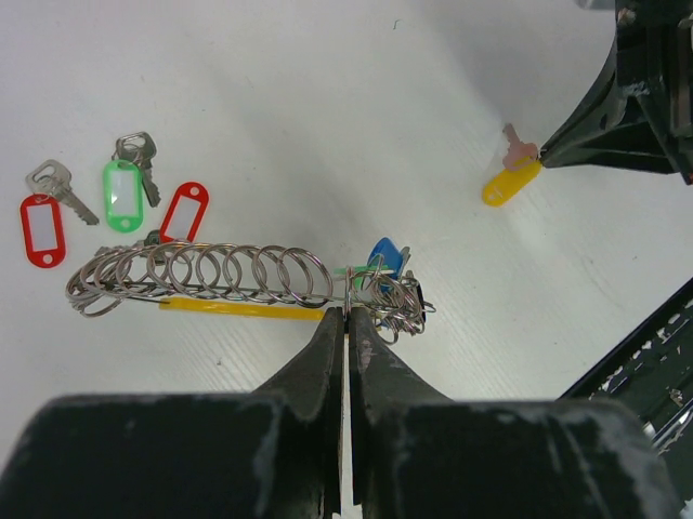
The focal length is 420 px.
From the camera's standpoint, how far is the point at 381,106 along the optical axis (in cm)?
31.5

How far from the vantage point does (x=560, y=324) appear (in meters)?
0.323

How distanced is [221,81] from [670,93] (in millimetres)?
265

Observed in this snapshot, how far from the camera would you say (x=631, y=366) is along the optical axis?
0.327 metres

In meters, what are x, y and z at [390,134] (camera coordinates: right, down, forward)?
(0.028, -0.093, 0.315)

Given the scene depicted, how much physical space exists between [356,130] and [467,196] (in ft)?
0.317

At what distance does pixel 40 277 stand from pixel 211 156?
0.446 feet

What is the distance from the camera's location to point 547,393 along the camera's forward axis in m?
0.318

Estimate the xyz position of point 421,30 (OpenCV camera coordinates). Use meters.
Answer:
(0.053, -0.177, 0.325)

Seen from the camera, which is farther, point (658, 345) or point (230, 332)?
point (658, 345)

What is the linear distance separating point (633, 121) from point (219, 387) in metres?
0.284

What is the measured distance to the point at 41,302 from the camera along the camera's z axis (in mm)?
271

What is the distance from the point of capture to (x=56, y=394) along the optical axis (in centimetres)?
26.8

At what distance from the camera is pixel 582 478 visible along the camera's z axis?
0.029 meters

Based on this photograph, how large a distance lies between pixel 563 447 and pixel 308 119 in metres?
0.303

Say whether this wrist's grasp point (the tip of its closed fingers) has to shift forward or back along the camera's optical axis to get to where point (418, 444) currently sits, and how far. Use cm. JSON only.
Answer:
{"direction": "back", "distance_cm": 11.8}

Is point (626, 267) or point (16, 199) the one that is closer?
point (16, 199)

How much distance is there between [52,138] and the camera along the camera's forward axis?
279mm

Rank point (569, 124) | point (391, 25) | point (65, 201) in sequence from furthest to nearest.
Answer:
point (391, 25) > point (65, 201) > point (569, 124)

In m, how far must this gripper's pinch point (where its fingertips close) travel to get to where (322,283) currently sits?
0.149

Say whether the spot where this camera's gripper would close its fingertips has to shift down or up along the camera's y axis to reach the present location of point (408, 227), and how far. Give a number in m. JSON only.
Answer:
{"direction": "up", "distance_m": 0.042}

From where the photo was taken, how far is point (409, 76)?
0.321 metres

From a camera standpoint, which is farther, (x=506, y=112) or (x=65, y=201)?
(x=506, y=112)

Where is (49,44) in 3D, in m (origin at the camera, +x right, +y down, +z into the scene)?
(-0.206, -0.145, 0.284)

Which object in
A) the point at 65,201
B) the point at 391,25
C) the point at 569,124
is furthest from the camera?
the point at 391,25

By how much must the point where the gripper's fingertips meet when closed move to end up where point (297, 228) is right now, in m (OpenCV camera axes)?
(-0.037, -0.041, 0.150)

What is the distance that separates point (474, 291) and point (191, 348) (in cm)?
20.5
